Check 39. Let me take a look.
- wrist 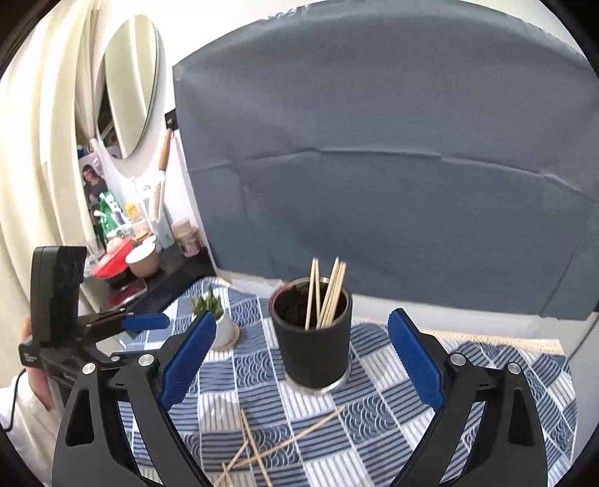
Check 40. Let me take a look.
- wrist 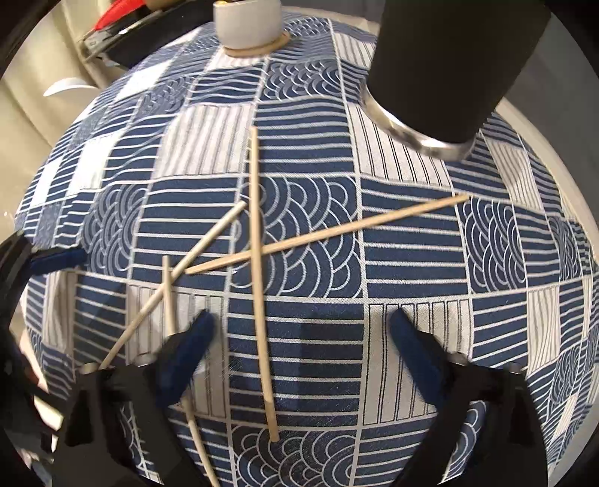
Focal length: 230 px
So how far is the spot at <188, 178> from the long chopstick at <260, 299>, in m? About 0.097 meters, straight-line.
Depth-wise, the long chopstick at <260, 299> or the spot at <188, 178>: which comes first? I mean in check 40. The long chopstick at <260, 299>, by the look of it.
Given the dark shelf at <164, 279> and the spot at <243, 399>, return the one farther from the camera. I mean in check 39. I'd go with the dark shelf at <164, 279>.
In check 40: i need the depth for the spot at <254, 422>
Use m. It's about 0.100 meters away.
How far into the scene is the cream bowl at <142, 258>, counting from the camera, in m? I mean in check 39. The depth is 0.513 meters.
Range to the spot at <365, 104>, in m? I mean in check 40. 0.154 meters from the camera.
